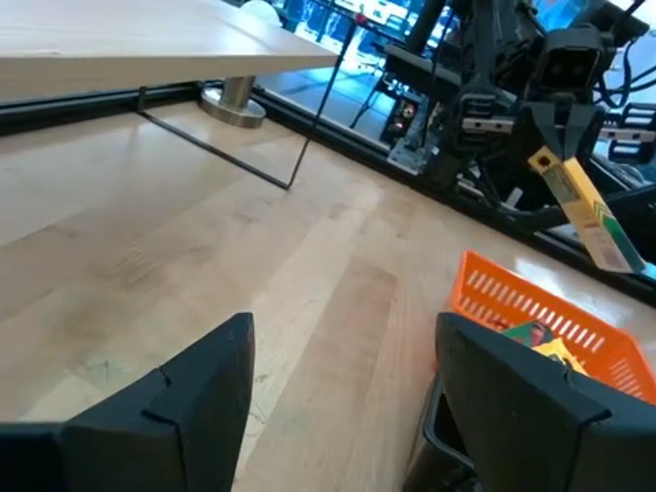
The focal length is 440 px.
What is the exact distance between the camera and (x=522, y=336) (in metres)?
0.28

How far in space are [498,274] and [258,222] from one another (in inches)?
8.35

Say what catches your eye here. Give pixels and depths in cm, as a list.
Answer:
- box (586,212): 36.6 cm

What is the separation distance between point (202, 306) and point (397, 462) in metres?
0.15

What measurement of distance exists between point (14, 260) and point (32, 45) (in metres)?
0.17

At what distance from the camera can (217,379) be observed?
7.4cm

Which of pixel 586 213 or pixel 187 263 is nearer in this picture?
pixel 187 263

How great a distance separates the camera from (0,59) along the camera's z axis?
0.11m

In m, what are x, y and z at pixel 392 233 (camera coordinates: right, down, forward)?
(0.073, -0.015, 0.507)

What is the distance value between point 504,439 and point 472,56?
66.9 centimetres

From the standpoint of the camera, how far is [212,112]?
0.60 metres

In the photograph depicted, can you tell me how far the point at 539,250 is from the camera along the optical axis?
0.67 metres

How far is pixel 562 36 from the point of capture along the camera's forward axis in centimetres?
42.7

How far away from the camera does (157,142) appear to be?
1.510 feet

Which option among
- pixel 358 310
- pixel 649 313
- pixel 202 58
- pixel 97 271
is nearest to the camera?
pixel 202 58

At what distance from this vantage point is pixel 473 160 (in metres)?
0.69

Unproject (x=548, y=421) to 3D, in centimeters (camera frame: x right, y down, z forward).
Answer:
(3.3, 2.6, 6.7)

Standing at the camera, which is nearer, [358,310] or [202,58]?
[202,58]
